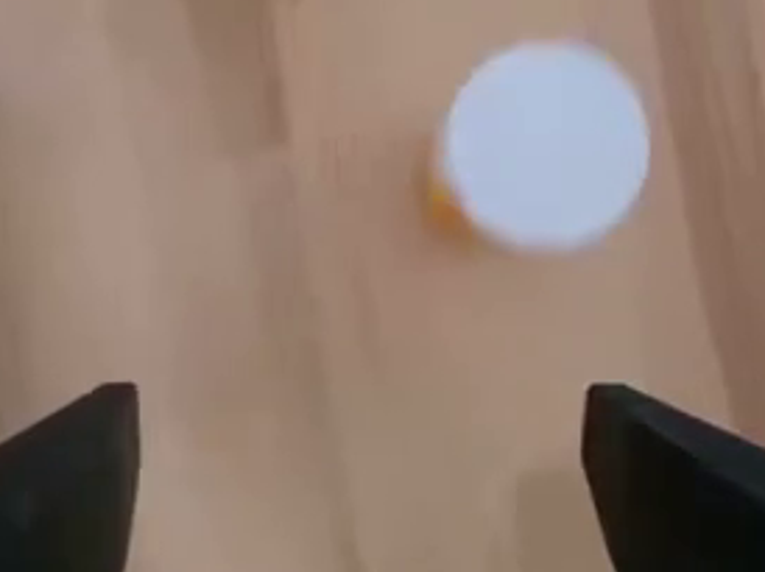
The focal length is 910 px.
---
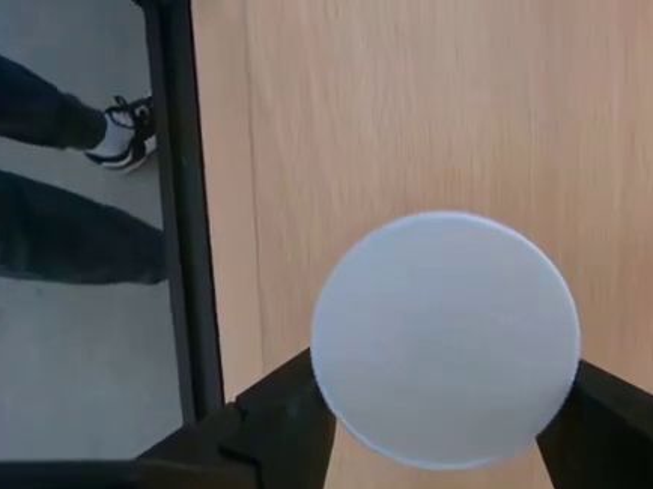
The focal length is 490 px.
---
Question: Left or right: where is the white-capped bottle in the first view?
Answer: Right

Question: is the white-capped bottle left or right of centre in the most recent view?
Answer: Right

